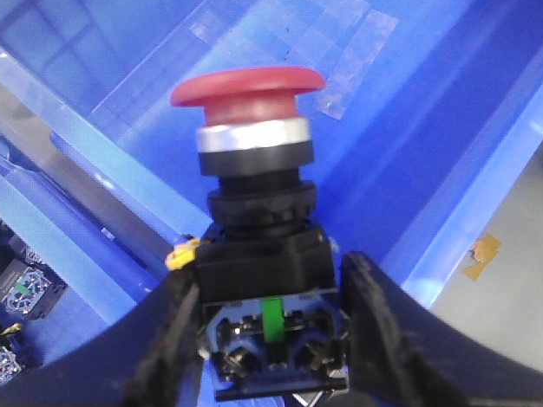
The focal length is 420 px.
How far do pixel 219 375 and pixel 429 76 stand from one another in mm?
374

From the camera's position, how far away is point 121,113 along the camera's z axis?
0.40m

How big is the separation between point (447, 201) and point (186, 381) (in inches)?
7.13

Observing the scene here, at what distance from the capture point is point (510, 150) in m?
0.21

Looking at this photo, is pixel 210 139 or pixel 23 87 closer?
pixel 210 139

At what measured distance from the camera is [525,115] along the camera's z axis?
0.21 m

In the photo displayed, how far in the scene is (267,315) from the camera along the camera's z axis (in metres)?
0.11

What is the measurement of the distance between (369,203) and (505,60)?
0.644 feet

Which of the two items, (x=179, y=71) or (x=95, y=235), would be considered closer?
(x=95, y=235)

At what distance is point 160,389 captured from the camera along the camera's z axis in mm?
75

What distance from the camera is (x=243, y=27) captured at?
1.386ft

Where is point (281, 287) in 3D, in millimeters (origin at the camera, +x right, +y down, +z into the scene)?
(2, 20, 104)

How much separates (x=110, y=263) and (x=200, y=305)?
0.387ft

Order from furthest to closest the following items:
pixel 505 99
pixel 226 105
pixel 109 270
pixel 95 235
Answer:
pixel 505 99 → pixel 95 235 → pixel 109 270 → pixel 226 105

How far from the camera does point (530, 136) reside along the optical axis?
8.24 inches

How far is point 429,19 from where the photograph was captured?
421 millimetres

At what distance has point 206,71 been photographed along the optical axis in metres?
0.41

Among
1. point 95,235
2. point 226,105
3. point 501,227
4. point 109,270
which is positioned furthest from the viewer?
point 501,227

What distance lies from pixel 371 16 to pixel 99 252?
35.4cm

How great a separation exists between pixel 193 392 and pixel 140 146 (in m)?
0.32

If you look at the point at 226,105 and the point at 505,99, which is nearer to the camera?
the point at 226,105

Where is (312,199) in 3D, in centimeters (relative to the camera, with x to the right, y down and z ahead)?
(1.1, -0.1, 10.9)

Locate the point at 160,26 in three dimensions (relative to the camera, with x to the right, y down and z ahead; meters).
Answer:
(-0.106, -0.170, 0.401)
